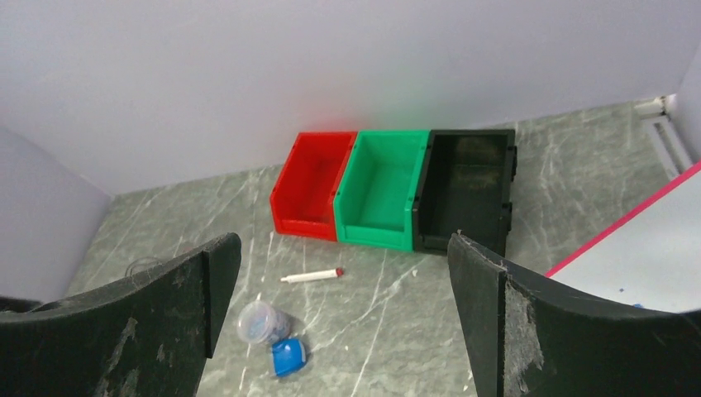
measured fingertip distance to the white marker at pixel <331, 273> ... 16.6 inches
